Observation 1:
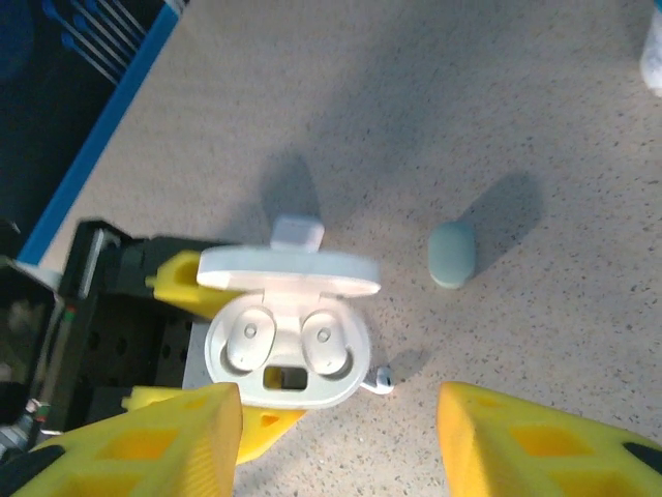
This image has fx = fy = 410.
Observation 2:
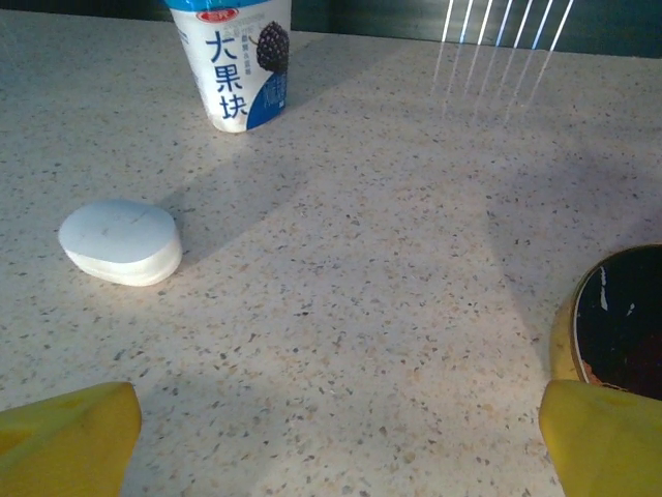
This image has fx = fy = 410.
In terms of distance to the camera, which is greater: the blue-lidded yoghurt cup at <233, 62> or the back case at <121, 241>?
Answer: The blue-lidded yoghurt cup.
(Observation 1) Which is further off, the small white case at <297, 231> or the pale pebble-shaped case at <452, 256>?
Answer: The small white case.
